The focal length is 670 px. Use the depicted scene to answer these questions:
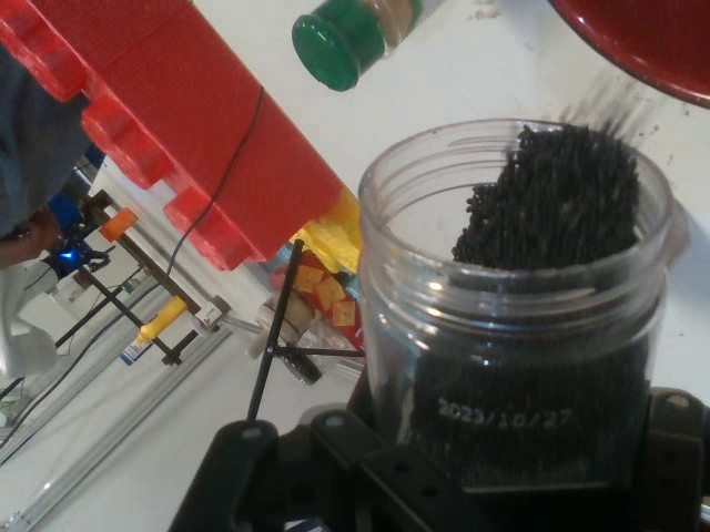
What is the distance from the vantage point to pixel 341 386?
1722mm

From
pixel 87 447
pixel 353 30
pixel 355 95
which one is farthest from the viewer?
pixel 87 447

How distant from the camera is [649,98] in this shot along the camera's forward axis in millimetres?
314

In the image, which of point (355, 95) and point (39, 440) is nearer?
point (355, 95)

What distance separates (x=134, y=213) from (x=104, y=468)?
48.83 inches

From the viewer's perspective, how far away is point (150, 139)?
833mm

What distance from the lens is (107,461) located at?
2.666 metres

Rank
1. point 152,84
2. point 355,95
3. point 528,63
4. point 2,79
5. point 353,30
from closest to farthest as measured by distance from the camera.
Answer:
point 353,30
point 528,63
point 355,95
point 152,84
point 2,79

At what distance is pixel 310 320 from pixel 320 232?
0.198 metres

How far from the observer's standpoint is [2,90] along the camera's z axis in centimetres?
92.7

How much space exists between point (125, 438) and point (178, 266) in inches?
38.71

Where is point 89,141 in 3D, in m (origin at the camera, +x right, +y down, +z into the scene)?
(-0.432, -0.199, 1.090)

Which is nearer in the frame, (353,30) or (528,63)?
(353,30)

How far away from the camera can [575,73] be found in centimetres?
33.5

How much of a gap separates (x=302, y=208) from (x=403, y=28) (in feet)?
1.946

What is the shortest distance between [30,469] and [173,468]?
3.587 feet

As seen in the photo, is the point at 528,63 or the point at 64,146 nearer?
the point at 528,63

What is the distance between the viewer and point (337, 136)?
1.899 feet

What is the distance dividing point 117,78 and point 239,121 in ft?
0.491

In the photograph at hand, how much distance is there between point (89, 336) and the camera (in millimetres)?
3364

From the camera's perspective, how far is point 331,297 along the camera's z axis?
1118mm

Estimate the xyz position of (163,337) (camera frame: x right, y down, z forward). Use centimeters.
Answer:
(-72.7, 27.4, 252.4)

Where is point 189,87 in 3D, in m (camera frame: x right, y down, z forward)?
(-0.208, -0.220, 0.835)
